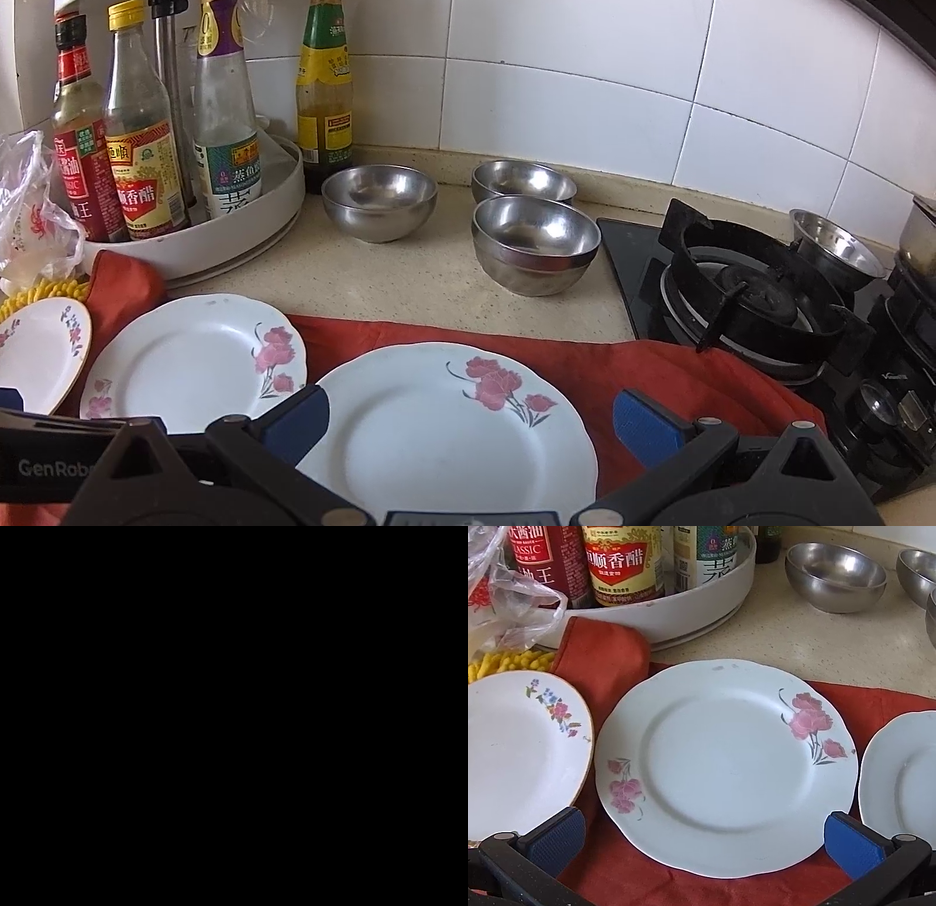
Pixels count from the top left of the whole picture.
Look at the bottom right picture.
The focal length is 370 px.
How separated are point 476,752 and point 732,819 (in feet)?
0.634

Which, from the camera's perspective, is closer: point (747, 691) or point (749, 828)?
point (749, 828)

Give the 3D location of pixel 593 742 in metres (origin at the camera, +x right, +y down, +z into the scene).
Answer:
(-0.070, 0.017, 0.232)

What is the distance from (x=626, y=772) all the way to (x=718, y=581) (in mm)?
188

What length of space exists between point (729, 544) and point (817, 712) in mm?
168

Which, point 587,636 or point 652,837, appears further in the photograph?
point 587,636

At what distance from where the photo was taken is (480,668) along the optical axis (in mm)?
282

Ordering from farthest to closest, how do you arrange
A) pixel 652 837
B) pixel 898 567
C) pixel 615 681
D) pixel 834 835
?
pixel 898 567 → pixel 615 681 → pixel 652 837 → pixel 834 835

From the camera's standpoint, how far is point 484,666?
28.1 cm

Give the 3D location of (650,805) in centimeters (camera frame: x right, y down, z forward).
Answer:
(-3.2, 5.4, 22.2)

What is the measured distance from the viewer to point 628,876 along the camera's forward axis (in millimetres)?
201

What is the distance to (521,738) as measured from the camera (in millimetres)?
251

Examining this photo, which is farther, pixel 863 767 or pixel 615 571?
pixel 615 571

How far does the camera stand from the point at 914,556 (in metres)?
0.414

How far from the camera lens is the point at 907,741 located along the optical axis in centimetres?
24.9

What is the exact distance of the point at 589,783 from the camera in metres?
0.230

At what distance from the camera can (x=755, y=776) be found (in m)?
0.241

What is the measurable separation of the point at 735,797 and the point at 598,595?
0.205 metres

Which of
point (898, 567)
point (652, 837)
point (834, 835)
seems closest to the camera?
point (834, 835)

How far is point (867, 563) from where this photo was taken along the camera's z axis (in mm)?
381

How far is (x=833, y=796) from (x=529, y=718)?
222 millimetres

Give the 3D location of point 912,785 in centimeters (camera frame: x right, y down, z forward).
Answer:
(14.9, 4.8, 23.1)

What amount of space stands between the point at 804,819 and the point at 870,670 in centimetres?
18.4
